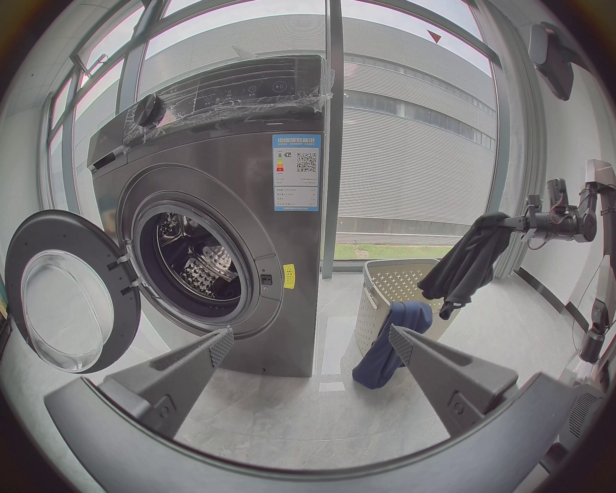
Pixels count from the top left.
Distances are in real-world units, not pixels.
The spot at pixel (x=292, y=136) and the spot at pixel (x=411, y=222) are 1.14 metres apart.
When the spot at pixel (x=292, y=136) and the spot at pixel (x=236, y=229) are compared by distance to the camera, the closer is the spot at pixel (x=292, y=136).
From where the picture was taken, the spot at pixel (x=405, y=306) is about 0.37 metres away.
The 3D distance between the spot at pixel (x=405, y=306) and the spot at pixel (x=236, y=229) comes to 0.42 metres.
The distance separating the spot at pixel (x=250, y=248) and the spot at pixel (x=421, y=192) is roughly 1.15 metres.
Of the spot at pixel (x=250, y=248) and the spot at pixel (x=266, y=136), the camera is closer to the spot at pixel (x=266, y=136).
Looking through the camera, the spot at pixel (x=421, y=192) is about 0.96 metres away.
